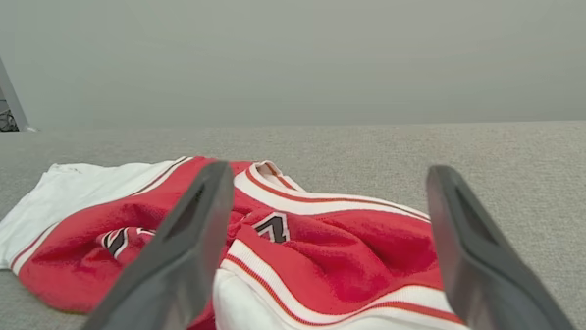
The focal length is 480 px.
Can you measure the spot at pixel (26, 42) to the spot at pixel (79, 59) (centimetres)? Answer in a sentence.
The 3D distance between the spot at pixel (26, 42) and the spot at pixel (79, 59) comes to 9.4 cm.
Can you tell how far the spot at pixel (79, 59) is from the camera (centimetres)? Answer in a sentence.
From the viewpoint of this photo, the spot at pixel (79, 59) is 80.0 cm away.
From the camera, how far is the spot at pixel (399, 267) (centimetres)? Answer in a sentence.
The z-distance from the camera to the spot at pixel (399, 267) is 25.8 cm.
Checking: how far is the spot at pixel (80, 102) from my camera right now (centimetres)? Answer in a sentence.
The spot at pixel (80, 102) sits 84.7 cm from the camera.
Based on this photo, what's the distance between the spot at pixel (0, 193) and the spot at pixel (446, 102) (centimetres)? Answer in a sentence.
A string stretched from the spot at pixel (0, 193) to the spot at pixel (446, 102) would measure 56.4 cm.
Say the depth of the spot at pixel (149, 14). I need it in centimetres. Answer in a sentence.
Along the camera's viewing axis, the spot at pixel (149, 14) is 72.6 cm out.
The spot at pixel (0, 193) — depth (centimetres)? Answer in a sentence.
From the viewpoint of this photo, the spot at pixel (0, 193) is 43.5 cm away.
